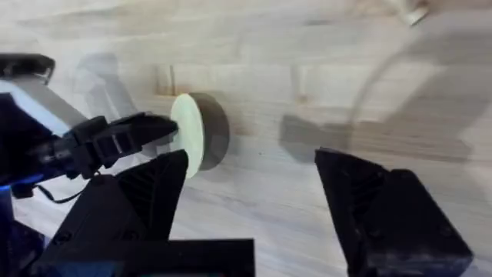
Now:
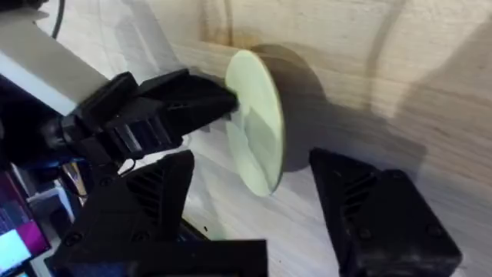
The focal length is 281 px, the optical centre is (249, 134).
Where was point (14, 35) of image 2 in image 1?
[34, 87]
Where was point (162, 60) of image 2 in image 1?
[123, 111]
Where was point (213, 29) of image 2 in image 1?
[162, 87]
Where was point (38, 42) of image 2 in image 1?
[47, 92]
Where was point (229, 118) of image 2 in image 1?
[172, 140]
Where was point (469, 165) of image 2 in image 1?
[290, 136]
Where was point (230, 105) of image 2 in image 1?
[173, 128]
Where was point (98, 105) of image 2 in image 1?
[87, 127]
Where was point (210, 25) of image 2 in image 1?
[160, 85]
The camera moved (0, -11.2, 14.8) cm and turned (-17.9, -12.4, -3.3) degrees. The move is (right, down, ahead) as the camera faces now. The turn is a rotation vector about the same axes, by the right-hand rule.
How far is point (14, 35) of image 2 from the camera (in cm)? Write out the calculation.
In image 1: (34, 87)
Lens distortion: small
With the camera's turn undone = (34, 87) rotated by (17.9, 12.4, 3.3) degrees = (107, -9)
Shift in x = 107 − 14 = 93 px
Pixels from centre = 107 − 249 = -142 px
Depth = (focal length × move right − pixels from centre × move ahead) ÷ shift = (281 × 0 − (-142) × 14.8) ÷ 93 = (0 − (-2101.6)) ÷ 93 = 2101.6 ÷ 93 = 22.6 cm
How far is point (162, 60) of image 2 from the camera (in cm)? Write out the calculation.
In image 1: (123, 111)
Lens distortion: small
With the camera's turn undone = (123, 111) rotated by (17.9, 12.4, 3.3) degrees = (188, 16)
Shift in y = 16 − 60 = -44 px
Pixels from centre = 16 − 134 = -118 px
Depth = (focal length × move down − pixels from centre × move ahead) ÷ shift = (281 × (-11.2) − (-118) × 14.8) ÷ (-44) = (-3147.2 − (-1746.4)) ÷ (-44) = -1400.8 ÷ (-44) = 31.8 cm
